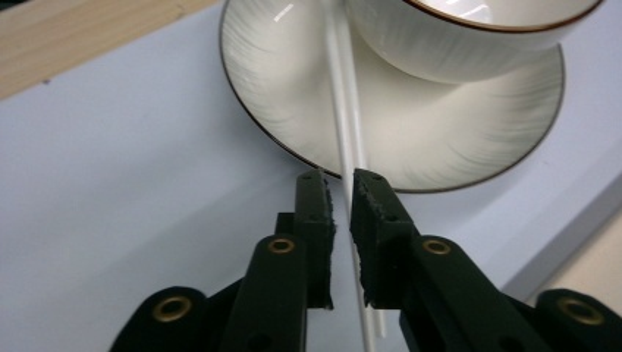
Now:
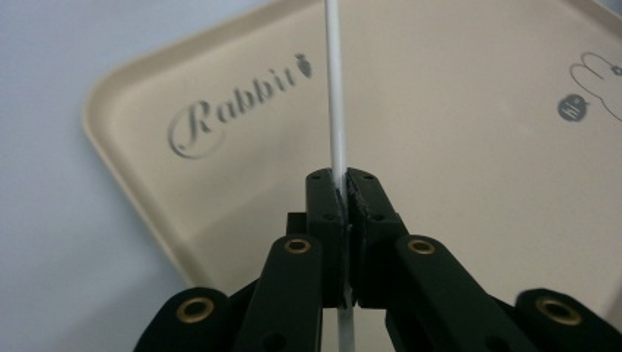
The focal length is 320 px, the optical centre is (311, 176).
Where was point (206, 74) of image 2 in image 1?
out of view
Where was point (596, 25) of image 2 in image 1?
out of view
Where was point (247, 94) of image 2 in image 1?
out of view
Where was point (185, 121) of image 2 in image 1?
out of view
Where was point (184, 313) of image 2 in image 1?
on the gripper
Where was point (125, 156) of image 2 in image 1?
out of view
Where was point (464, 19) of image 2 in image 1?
out of view
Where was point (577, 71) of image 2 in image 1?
out of view
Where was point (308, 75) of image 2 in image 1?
out of view
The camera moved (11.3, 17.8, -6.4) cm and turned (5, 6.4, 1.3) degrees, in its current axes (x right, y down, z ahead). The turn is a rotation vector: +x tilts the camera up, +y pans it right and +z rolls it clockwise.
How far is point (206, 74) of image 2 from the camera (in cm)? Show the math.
Same point in image 1: out of view, so can't triangulate
Depth by eye ~ 19.5 cm
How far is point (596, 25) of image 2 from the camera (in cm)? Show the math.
Same point in image 1: out of view, so can't triangulate
Depth by eye ~ 27.3 cm
